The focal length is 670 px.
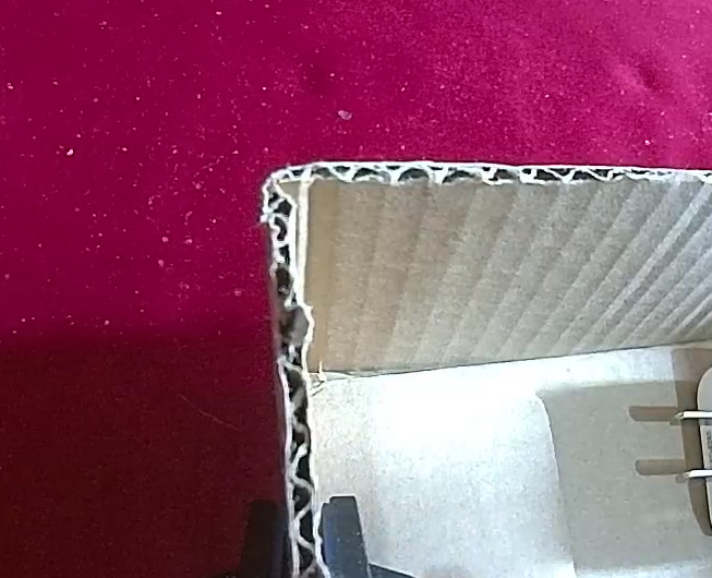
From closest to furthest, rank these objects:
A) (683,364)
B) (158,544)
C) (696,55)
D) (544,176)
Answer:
(544,176)
(158,544)
(683,364)
(696,55)

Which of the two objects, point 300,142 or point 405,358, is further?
point 300,142

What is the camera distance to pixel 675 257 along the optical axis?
11.2 centimetres

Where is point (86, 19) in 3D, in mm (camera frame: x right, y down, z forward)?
(-80, -84, 182)

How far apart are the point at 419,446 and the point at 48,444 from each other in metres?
0.076

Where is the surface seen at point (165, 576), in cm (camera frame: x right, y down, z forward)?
(-3.6, 5.4, 11.5)

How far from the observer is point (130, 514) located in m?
0.120

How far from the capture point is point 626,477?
0.443 ft

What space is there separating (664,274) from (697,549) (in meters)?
0.064

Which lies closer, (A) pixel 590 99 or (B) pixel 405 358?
(B) pixel 405 358

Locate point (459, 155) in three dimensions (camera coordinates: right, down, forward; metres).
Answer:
(0.027, -0.034, 0.170)

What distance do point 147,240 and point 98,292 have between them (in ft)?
0.055

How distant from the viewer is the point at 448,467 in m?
0.132

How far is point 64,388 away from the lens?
5.12 inches

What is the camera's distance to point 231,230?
152 mm

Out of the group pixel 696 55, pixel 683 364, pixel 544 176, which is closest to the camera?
pixel 544 176

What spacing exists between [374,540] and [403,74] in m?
0.123

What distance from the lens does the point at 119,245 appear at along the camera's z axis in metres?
0.147

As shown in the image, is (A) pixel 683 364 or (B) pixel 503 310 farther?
(A) pixel 683 364

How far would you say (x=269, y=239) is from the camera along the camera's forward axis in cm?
8.0

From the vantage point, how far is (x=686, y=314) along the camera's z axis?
0.441 feet

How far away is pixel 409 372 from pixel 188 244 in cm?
5.7

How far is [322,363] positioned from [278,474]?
0.078ft
